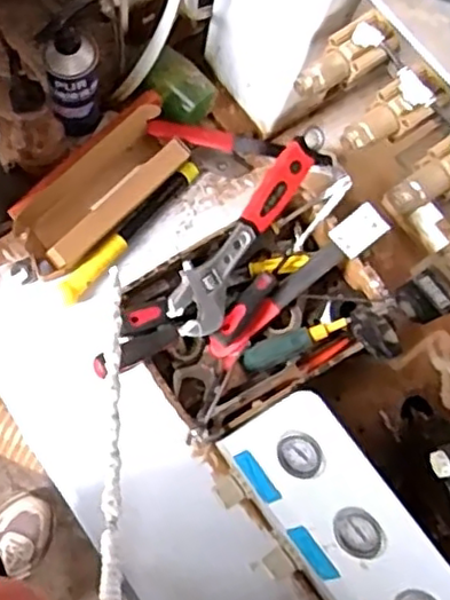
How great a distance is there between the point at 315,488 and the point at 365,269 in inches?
10.74

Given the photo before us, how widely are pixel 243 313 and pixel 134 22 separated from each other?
450 mm

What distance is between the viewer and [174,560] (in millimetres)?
845

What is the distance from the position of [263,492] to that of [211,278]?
9.42 inches

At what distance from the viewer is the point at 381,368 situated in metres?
0.90

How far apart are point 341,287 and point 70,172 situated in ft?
1.22

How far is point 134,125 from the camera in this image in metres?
0.90

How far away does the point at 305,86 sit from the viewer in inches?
26.97

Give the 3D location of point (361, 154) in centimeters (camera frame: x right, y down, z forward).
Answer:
(17.6, -19.5, 95.5)

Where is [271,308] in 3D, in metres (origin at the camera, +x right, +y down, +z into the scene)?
(0.053, 0.008, 0.865)

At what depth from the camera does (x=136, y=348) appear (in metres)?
0.79

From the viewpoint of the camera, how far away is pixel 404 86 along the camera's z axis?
65.4 cm

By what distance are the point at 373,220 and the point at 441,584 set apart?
0.39 metres

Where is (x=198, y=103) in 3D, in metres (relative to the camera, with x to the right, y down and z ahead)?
(-0.035, -0.255, 0.901)

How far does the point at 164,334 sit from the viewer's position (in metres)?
0.81

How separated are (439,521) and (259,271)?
349 millimetres

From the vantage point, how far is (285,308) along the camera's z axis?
89.2 centimetres

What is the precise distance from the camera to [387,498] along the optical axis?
72.0cm
